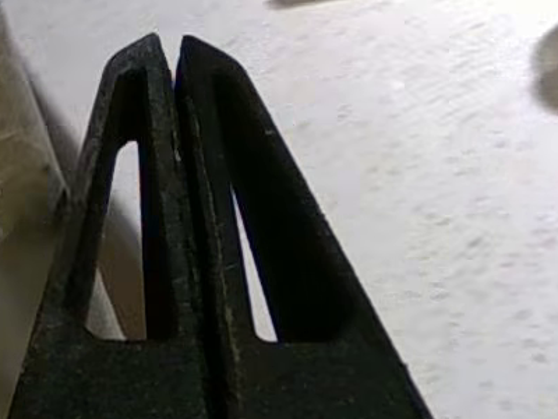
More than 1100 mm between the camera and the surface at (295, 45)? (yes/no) No.
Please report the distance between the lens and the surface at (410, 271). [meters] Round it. 0.38 m.
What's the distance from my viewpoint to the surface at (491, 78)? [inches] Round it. 18 in.
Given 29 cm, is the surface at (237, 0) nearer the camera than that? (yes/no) No.
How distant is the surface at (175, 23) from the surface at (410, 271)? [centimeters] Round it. 21 cm.
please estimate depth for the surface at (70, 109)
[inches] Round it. 18 in.
